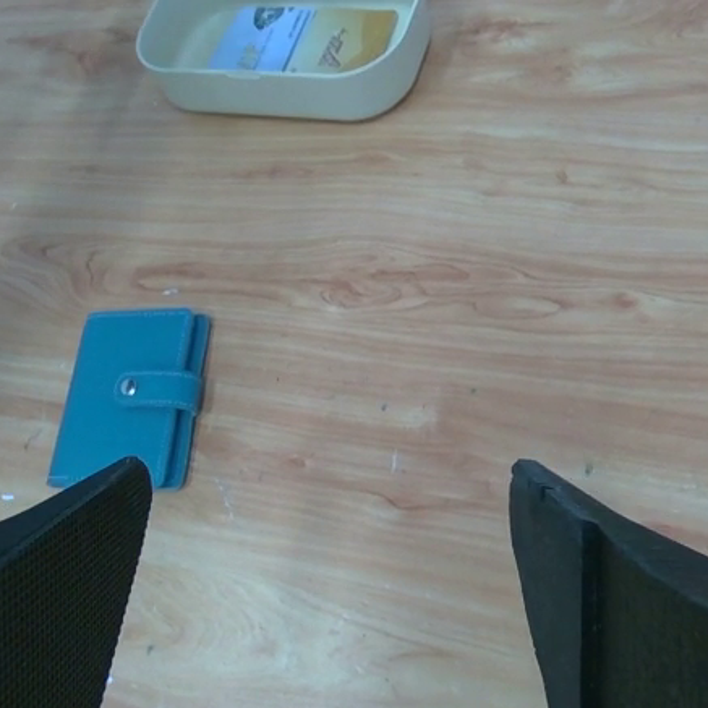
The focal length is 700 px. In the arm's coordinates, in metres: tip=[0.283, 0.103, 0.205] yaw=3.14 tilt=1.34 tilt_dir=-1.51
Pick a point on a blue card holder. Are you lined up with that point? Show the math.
Blue card holder: at (132, 409)
Going straight down, the gripper lands at: (451, 610)
Offset right in the image ~ -0.164 m
Offset up in the image ~ 0.109 m
Image right, in the arm's axes = (cos(yaw), sin(yaw)) = (cos(3.14), sin(3.14)) = (-1.000, 0.002)
Image up, in the arm's axes = (-sin(yaw), cos(yaw)) = (-0.002, -1.000)
Move = offset right * image right + offset up * image up = -0.164 * (-1.000, 0.002) + 0.109 * (-0.002, -1.000) = (0.164, -0.109) m
Goal = tip + move = (0.283, 0.103) + (0.164, -0.109) = (0.447, -0.006) m
Distance to move = sqrt(0.164**2 + (-0.109)**2) = 0.197 m
Lined up (within 0.02 m)? 0.197 >= 0.02, so no
